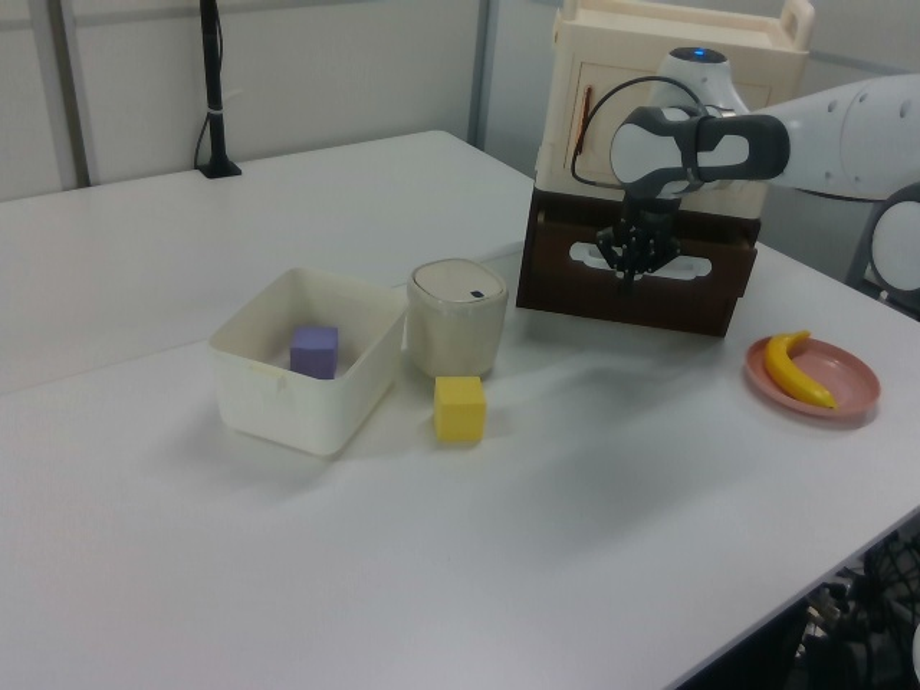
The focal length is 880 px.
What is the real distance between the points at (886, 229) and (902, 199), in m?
0.025
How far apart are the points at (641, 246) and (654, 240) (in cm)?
2.3
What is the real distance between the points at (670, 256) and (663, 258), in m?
0.010
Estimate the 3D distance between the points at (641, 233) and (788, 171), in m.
0.382
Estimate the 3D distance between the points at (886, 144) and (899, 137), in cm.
1.3
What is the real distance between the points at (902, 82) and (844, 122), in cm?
5.4
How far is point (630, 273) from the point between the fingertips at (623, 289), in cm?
3.6
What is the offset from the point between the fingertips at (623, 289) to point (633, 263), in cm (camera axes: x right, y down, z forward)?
0.9, -3.5, -3.0
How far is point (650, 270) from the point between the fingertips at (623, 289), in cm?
5.6
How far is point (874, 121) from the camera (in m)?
0.741
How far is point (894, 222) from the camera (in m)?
0.664
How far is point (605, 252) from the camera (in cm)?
122.2
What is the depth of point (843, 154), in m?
0.775
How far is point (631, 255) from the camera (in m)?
1.218
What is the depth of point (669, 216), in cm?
115.6
